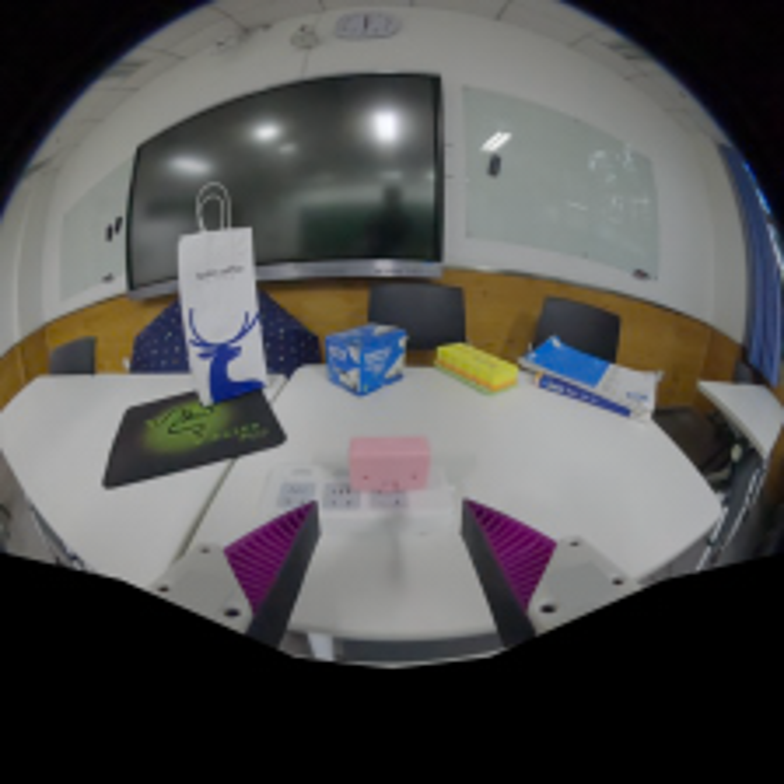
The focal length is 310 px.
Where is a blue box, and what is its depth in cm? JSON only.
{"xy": [362, 362], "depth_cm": 48.0}
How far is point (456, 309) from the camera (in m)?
1.284
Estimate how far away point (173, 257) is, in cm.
123.4
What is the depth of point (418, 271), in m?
1.353
